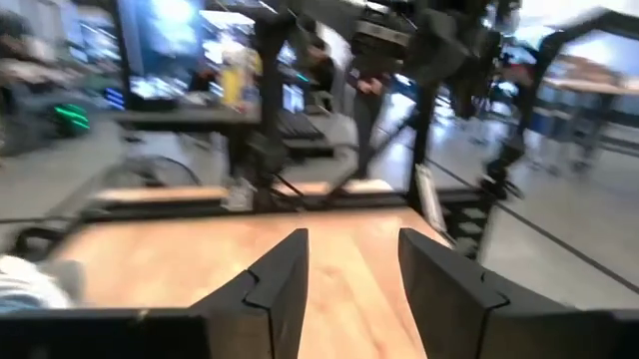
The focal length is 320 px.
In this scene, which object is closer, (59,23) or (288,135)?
(288,135)

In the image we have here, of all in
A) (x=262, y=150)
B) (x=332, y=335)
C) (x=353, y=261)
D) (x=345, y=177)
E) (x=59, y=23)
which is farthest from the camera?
(x=59, y=23)

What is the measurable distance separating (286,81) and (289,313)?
59.4 cm

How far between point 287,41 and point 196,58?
0.803 meters

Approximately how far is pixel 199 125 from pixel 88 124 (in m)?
4.484

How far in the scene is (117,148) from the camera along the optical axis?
13.325 ft

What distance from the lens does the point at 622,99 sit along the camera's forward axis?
3.527 m

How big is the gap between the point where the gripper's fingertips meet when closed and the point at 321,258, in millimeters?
488

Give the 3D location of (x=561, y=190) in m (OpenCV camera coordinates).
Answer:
(2.513, 0.084, 3.360)

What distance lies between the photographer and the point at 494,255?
7.198 ft

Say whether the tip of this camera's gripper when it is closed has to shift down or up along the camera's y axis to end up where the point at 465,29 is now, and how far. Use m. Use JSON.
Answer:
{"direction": "up", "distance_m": 0.162}

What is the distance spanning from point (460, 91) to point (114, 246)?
61.9 cm

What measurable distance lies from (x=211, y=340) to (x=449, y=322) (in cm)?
5.6

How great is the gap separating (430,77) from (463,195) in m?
0.631

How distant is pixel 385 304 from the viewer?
0.480 meters

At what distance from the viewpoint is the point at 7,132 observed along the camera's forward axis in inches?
142.83

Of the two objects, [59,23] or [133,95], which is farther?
[59,23]

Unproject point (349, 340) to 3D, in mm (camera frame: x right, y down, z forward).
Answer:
(36, 204, 416)

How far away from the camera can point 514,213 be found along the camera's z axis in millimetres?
2827

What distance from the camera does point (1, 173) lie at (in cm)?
311.0

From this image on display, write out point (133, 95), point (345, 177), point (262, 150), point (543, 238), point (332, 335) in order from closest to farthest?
point (332, 335)
point (262, 150)
point (345, 177)
point (133, 95)
point (543, 238)

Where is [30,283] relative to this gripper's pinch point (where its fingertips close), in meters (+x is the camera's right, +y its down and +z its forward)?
(-0.336, 0.094, 0.248)

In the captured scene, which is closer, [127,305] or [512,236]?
[127,305]

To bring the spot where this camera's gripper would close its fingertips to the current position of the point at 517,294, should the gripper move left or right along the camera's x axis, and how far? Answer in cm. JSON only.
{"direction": "right", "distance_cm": 2.8}

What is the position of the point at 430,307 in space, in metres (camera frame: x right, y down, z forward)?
(0.027, 0.031, 0.081)

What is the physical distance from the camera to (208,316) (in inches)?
1.40

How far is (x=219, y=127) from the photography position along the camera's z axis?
3.475ft
